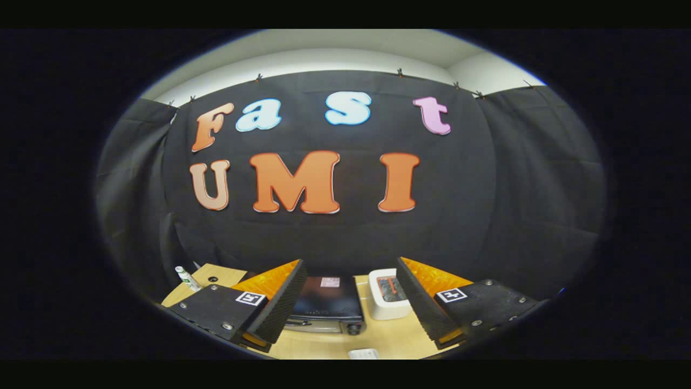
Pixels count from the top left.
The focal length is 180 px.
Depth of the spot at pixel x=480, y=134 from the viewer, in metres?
~0.678 metres
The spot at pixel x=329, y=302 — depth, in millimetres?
~405 millimetres
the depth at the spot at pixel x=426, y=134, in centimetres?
~66.7 centimetres
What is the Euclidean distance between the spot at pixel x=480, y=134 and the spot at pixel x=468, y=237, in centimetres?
~63.6 centimetres
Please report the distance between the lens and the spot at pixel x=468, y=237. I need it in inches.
~29.7 inches
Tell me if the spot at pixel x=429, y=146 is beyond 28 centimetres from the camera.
yes
